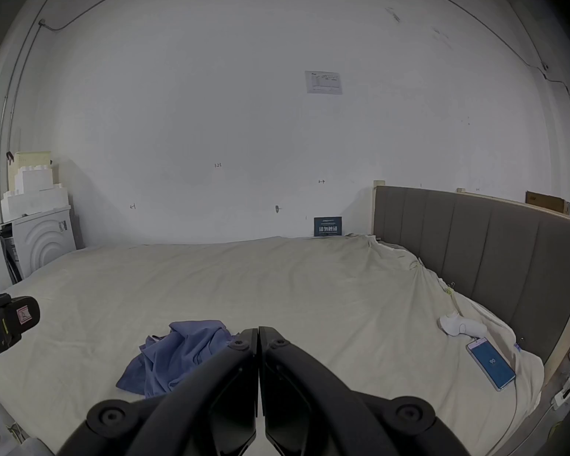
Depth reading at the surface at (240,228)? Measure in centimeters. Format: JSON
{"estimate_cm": 124.9}
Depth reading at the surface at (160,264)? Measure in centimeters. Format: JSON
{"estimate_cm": 82.0}
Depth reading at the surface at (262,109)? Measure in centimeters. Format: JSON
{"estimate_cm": 111.5}
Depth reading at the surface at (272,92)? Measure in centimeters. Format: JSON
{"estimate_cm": 109.7}
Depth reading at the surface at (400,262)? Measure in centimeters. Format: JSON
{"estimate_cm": 73.6}
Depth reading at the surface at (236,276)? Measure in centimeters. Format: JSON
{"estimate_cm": 72.2}
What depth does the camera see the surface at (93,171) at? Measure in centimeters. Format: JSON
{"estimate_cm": 108.1}
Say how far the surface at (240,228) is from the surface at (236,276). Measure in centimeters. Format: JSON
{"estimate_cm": 56.4}
